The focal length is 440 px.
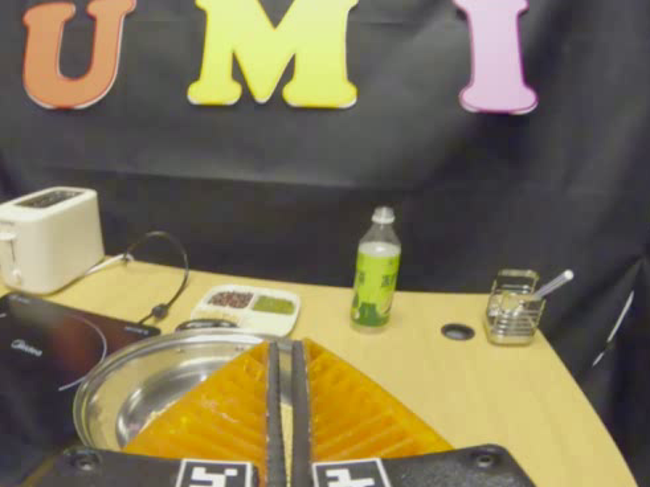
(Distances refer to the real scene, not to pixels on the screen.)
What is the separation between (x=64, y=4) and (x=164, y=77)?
0.341 metres

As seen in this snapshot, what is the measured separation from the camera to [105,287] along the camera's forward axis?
66.5cm

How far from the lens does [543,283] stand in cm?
85.4

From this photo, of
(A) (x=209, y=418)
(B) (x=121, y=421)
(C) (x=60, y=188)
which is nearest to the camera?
(A) (x=209, y=418)

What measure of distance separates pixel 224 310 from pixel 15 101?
0.752 m

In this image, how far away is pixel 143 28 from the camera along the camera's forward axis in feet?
2.449

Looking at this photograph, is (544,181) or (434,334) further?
(544,181)

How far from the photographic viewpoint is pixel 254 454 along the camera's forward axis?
0.262 feet

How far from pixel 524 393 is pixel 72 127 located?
40.34 inches

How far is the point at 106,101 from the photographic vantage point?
795 mm

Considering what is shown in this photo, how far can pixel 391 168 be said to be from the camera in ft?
2.698

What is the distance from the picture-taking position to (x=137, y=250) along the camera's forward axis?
90.8 centimetres

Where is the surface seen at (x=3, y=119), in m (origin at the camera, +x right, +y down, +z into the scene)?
(-0.766, -0.307, 0.758)

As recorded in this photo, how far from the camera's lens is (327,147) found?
823 millimetres

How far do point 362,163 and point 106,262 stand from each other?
0.547m

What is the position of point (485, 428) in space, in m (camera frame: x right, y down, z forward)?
(0.185, 0.244, 0.419)

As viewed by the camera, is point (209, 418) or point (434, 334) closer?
point (209, 418)

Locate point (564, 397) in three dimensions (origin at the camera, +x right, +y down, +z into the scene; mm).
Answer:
(310, 236, 453)

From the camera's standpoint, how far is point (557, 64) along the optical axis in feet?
2.342

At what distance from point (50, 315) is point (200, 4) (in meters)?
0.769

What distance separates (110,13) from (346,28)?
530mm

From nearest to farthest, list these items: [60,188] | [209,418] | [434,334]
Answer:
[209,418], [434,334], [60,188]

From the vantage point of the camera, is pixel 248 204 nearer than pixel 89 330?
No
